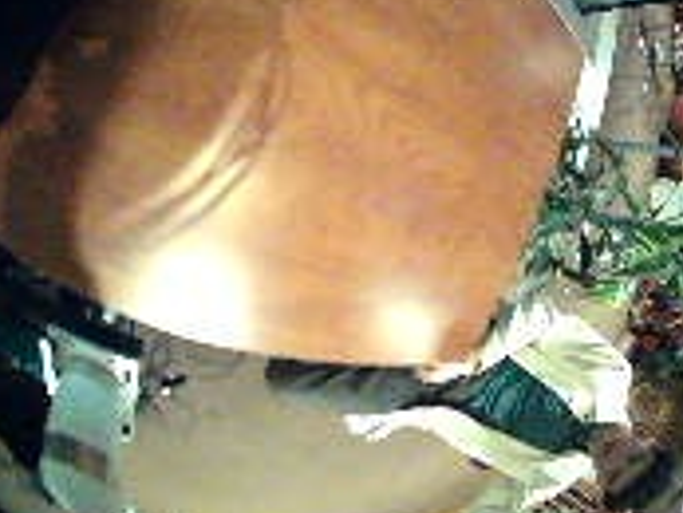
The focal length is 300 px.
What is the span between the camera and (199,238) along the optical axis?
0.27 meters

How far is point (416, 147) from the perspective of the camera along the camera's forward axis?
0.30m

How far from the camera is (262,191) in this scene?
26.8 cm

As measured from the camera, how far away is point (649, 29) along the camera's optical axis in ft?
4.81

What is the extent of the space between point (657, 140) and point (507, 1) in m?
4.68

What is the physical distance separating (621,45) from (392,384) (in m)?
3.32

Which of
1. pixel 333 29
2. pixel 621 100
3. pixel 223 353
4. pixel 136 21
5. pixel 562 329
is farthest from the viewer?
pixel 621 100

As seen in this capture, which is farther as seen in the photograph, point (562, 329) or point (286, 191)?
point (562, 329)

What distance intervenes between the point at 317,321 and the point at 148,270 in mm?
182

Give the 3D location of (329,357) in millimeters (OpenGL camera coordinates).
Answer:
(-16, -125, -384)

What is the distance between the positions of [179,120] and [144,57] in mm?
61

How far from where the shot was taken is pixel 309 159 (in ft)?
0.88

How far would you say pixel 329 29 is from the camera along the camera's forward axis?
21.5cm

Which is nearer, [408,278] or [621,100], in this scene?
[408,278]

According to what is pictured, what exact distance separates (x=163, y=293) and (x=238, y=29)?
251 millimetres

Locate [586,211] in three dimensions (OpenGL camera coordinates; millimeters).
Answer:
(617, 64, -607)

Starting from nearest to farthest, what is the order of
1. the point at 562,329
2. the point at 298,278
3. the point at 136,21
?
1. the point at 136,21
2. the point at 298,278
3. the point at 562,329

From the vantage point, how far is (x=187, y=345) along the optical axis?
46.74 inches

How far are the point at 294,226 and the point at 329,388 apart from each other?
22.91 inches

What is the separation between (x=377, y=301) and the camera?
1.223 feet

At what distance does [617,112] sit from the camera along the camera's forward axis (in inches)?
68.78

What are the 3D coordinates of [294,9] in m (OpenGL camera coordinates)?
(-0.051, 0.207, -0.198)

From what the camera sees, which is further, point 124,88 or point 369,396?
point 369,396
